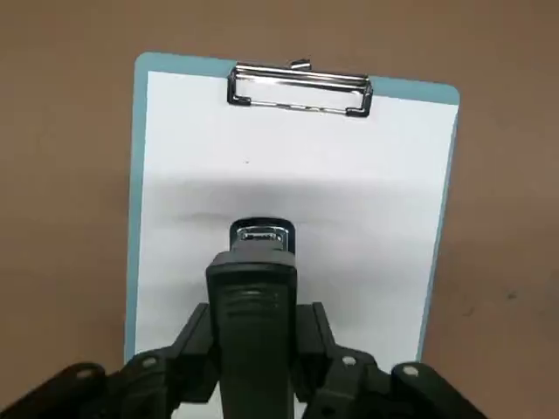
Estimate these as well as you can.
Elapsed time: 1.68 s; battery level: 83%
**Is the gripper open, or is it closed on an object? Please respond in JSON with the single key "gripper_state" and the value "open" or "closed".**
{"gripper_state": "closed"}

**distance camera the paper near (x=350, y=201)**
about 239 millimetres

**What's the distance from my viewpoint to the point at (x=198, y=264)?**
about 240 millimetres

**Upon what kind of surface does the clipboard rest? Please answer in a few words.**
A plain brown surface

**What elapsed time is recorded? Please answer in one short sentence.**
The recorded elapsed time is 1.68 s.

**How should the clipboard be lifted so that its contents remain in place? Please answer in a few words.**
Grasp its edge and keep it level

